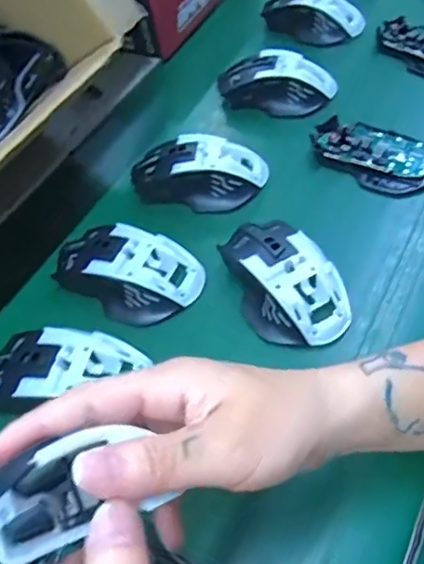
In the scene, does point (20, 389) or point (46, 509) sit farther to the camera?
point (20, 389)

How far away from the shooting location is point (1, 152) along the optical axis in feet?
1.250

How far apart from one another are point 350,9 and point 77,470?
0.581m

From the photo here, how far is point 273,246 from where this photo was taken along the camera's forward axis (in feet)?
1.257

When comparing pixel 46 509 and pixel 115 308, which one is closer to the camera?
pixel 46 509

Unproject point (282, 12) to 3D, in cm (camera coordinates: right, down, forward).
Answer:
(7.9, -29.9, 60.4)

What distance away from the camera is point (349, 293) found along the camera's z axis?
0.393 metres

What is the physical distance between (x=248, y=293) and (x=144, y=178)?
153 millimetres

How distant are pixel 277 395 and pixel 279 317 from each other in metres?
0.149

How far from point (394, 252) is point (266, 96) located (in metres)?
0.211

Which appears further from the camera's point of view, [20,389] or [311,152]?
[311,152]

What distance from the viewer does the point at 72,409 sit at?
224 millimetres

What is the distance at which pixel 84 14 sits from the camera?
42.6 centimetres

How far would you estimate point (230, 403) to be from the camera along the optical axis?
0.217m

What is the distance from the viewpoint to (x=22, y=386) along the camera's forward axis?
1.142ft

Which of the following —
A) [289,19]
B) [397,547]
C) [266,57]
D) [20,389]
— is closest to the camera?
[397,547]

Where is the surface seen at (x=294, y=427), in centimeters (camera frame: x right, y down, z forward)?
(3.4, 6.1, 21.9)

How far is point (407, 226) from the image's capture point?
1.386 ft

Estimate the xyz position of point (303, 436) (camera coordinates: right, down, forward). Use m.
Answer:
(0.039, 0.065, 0.221)

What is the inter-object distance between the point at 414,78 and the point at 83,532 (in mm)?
520

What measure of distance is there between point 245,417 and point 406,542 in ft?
0.528

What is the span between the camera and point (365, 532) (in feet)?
0.985

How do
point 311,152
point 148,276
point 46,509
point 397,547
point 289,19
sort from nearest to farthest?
point 46,509, point 397,547, point 148,276, point 311,152, point 289,19
